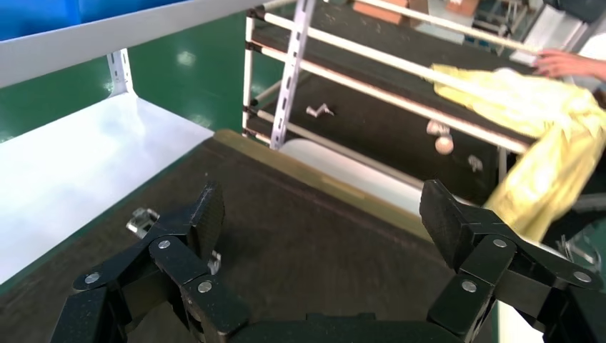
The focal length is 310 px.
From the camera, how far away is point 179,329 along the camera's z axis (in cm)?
32.4

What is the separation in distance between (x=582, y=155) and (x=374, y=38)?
86.2 cm

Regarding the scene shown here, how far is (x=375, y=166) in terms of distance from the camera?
1.294 metres

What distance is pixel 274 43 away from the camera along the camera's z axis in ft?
3.576

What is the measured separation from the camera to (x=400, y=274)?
452 millimetres

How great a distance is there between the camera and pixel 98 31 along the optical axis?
246 millimetres

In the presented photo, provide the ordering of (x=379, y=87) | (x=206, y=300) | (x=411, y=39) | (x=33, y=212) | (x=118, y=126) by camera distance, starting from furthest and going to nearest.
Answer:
1. (x=411, y=39)
2. (x=379, y=87)
3. (x=118, y=126)
4. (x=33, y=212)
5. (x=206, y=300)

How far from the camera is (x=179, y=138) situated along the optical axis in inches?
28.09

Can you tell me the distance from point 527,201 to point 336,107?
2.957 ft

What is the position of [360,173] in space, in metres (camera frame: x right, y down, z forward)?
(0.121, -0.004, 0.665)

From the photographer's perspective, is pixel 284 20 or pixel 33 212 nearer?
pixel 33 212

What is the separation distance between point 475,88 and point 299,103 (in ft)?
2.519

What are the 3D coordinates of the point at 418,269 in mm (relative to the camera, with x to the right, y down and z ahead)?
(173, 143, 469)

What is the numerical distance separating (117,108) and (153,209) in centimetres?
44.4

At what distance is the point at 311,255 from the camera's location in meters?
0.441

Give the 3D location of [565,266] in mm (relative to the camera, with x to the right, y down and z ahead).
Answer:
(82, 28, 96)

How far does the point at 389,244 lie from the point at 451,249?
376 mm

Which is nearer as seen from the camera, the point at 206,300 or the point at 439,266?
the point at 206,300

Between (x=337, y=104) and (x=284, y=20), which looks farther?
(x=337, y=104)

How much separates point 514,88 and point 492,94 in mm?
112

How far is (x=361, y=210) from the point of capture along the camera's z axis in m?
0.530

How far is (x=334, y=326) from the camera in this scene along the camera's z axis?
7.3cm

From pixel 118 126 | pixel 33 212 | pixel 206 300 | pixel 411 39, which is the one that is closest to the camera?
pixel 206 300
